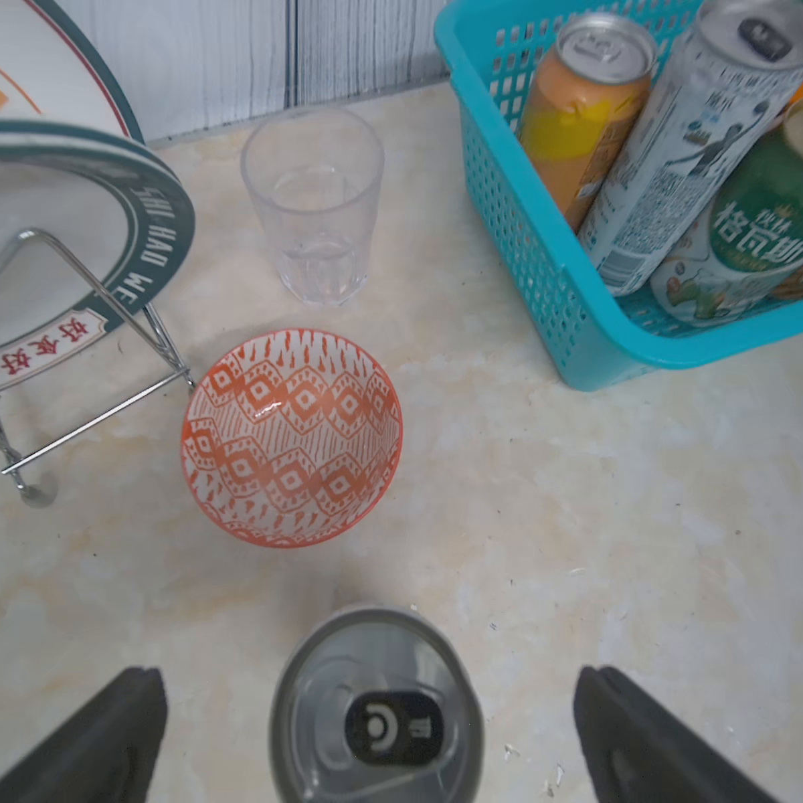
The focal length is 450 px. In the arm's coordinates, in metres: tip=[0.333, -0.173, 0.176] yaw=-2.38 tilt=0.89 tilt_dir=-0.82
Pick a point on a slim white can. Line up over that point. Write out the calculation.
Slim white can: pixel (377, 694)
Going straight down, the gripper lands at: (356, 672)
Error right in the image: about 0.005 m
Error up in the image: about -0.005 m
Image right, in the arm's axes = (cos(yaw), sin(yaw)) = (cos(-2.38), sin(-2.38)) = (-0.724, -0.690)
Image up, in the arm's axes = (-sin(yaw), cos(yaw)) = (0.690, -0.724)
Move = error right * image right + error up * image up = 0.005 * (-0.724, -0.690) + (-0.005) * (0.690, -0.724) = (-0.007, 0.000) m
Target = tip + move = (0.333, -0.173) + (-0.007, 0.000) = (0.326, -0.173) m
Length of the move = sqrt((-0.007)^2 + 0.000^2) = 0.007 m
Lined up already (within 0.02 m)? 0.007 < 0.02, so yes
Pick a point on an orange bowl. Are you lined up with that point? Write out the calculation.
Orange bowl: pixel (292, 439)
Going straight down, the gripper lands at: (356, 672)
Error right in the image: about -0.038 m
Error up in the image: about 0.112 m
Image right, in the arm's axes = (cos(yaw), sin(yaw)) = (cos(-2.38), sin(-2.38)) = (-0.724, -0.690)
Image up, in the arm's axes = (-sin(yaw), cos(yaw)) = (0.690, -0.724)
Move = error right * image right + error up * image up = -0.038 * (-0.724, -0.690) + 0.112 * (0.690, -0.724) = (0.105, -0.055) m
Target = tip + move = (0.333, -0.173) + (0.105, -0.055) = (0.438, -0.228) m
Length of the move = sqrt(0.105^2 + (-0.055)^2) = 0.119 m
Lined up (within 0.02 m)? 0.119 >= 0.02, so no
